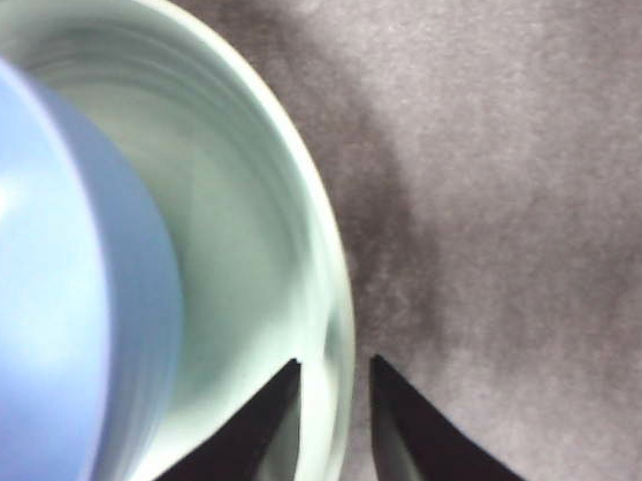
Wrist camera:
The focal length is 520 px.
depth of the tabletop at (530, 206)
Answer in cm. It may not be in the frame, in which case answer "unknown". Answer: 13.1 cm
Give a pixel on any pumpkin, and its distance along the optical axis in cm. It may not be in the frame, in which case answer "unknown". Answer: unknown
